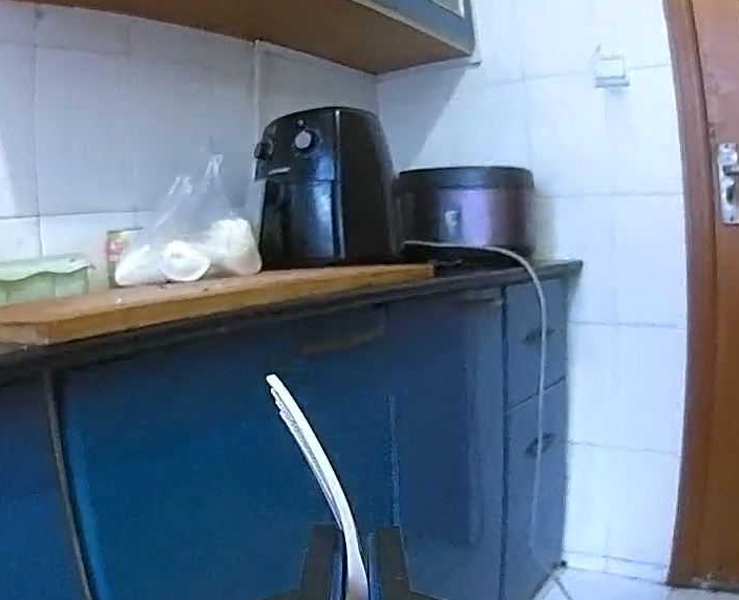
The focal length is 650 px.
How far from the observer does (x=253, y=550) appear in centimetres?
64.0

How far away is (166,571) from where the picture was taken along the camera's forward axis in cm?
54.4

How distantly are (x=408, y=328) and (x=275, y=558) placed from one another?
36.5 cm

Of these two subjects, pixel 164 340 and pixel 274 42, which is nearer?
pixel 164 340

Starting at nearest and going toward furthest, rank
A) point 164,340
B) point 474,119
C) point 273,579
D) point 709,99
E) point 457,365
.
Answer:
point 164,340
point 273,579
point 457,365
point 709,99
point 474,119

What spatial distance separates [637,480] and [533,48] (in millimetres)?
1071

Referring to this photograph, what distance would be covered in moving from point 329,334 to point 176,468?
0.253 metres

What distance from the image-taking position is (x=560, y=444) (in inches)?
57.21

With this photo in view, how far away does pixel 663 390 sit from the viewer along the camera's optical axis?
137.7 cm

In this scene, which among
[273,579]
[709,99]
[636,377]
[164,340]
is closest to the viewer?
[164,340]

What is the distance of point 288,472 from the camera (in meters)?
0.689

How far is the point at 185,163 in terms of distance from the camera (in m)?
1.194

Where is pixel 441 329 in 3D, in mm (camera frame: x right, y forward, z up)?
(107, 966, -44)

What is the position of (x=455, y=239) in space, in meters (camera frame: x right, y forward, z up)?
(0.174, 1.320, 0.125)

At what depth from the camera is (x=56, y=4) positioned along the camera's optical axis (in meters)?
0.948

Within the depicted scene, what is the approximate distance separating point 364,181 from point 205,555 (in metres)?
0.702

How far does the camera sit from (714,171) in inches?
49.67

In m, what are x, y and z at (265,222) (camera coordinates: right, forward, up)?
(-0.173, 1.072, 0.130)

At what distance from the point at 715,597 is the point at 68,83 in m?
1.742

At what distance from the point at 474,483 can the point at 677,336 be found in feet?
2.073

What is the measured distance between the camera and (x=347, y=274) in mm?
781

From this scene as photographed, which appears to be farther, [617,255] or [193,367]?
[617,255]

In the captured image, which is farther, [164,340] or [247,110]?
[247,110]
